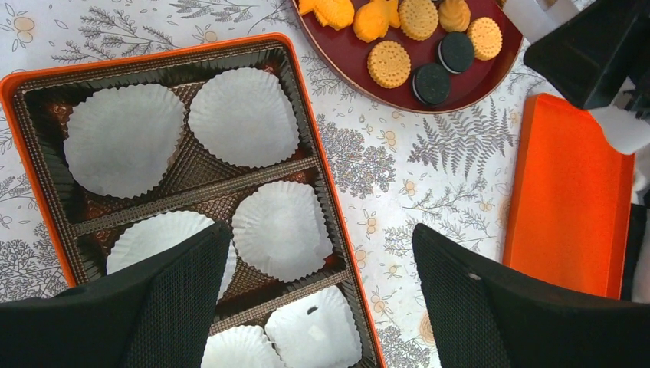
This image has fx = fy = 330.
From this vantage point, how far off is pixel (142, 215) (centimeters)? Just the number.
24.2

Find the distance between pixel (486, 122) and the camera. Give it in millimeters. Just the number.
403

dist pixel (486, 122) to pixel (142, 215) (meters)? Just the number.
0.383

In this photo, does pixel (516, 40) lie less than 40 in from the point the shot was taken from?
Yes

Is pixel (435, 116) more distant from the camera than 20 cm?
Yes

